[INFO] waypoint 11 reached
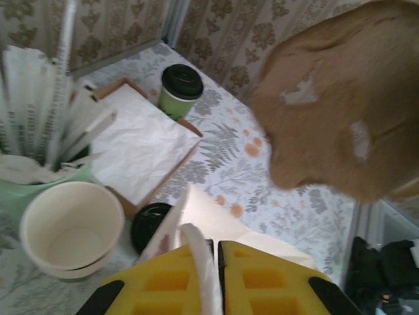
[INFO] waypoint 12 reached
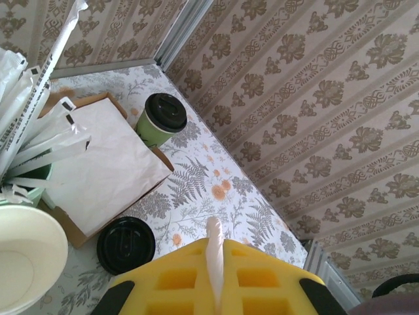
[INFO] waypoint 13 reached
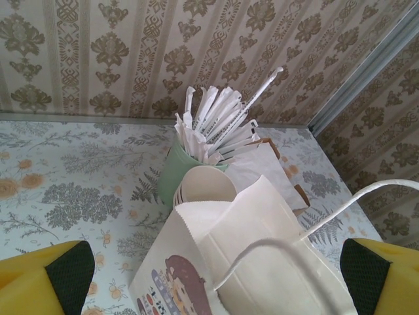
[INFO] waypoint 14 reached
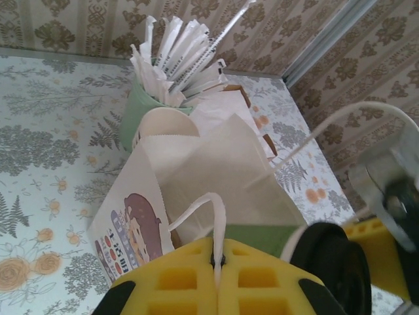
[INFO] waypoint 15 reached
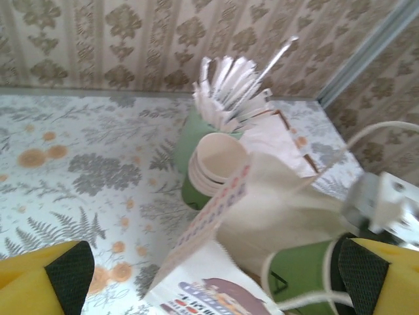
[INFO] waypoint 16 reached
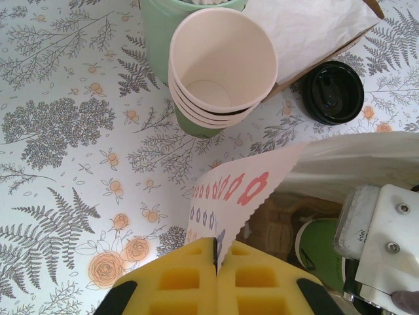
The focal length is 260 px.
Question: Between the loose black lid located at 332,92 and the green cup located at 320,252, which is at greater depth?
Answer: the loose black lid

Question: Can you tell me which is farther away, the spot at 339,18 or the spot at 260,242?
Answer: the spot at 339,18

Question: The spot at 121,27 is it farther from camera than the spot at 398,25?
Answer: no

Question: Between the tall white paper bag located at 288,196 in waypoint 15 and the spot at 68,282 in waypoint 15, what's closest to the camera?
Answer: the spot at 68,282 in waypoint 15

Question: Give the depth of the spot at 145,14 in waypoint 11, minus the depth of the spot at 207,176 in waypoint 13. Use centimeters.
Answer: 25.1 centimeters

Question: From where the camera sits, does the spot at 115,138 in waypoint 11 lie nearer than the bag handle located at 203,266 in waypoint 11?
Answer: no

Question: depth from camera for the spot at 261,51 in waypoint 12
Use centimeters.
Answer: 64.8 centimeters

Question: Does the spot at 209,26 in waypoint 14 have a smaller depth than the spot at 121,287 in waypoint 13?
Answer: no

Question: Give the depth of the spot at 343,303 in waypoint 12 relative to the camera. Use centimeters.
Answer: 70.7 centimeters

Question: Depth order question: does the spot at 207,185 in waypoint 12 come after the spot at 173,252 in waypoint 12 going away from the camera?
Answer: yes

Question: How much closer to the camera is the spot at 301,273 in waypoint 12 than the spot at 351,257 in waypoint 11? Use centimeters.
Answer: 50.1 centimeters

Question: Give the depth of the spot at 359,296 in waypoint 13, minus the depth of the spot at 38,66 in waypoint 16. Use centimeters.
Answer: -24.2 centimeters

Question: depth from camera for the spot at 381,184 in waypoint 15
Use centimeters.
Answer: 16.9 centimeters

